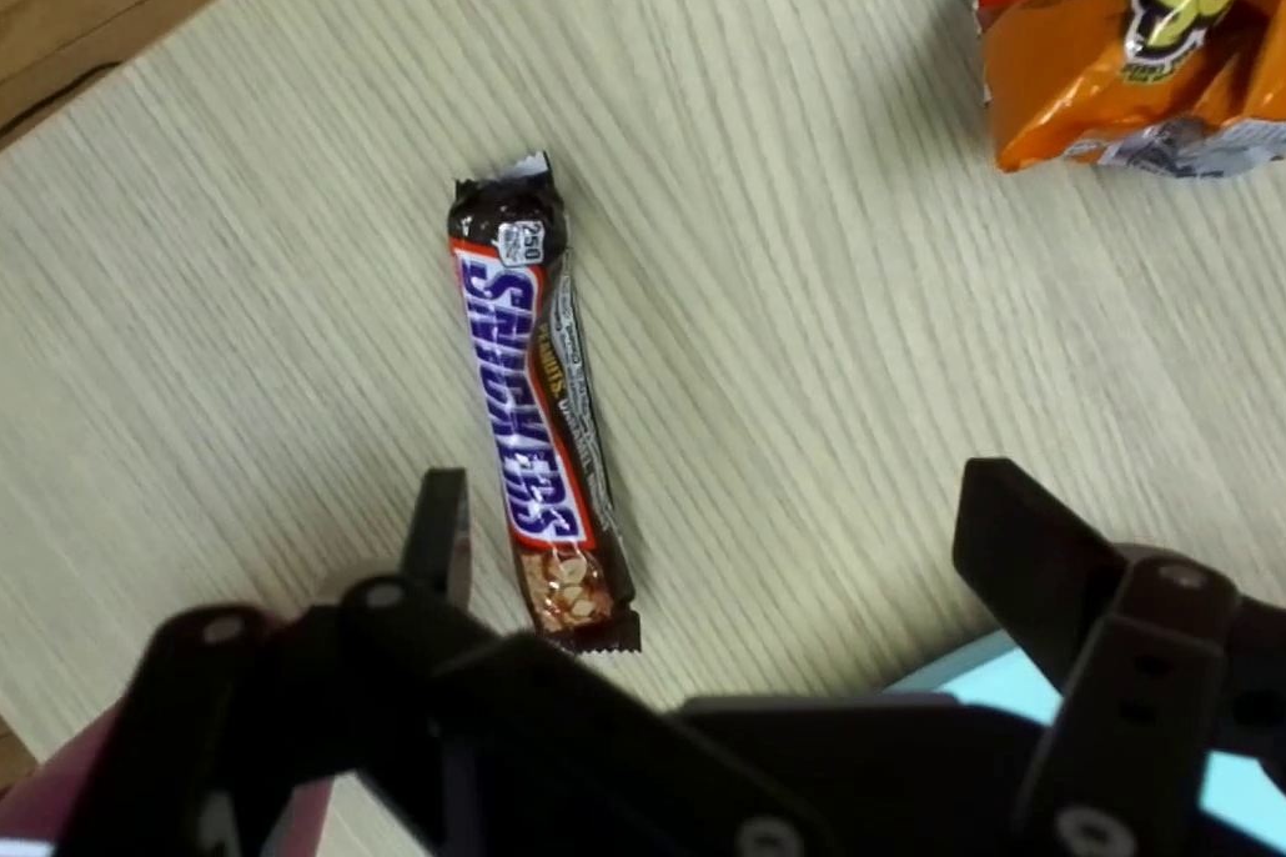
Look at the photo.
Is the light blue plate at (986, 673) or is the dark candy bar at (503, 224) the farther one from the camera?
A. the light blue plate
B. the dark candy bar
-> A
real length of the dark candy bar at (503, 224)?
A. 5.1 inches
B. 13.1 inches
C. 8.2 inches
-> A
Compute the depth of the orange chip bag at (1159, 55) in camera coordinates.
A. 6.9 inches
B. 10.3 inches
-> A
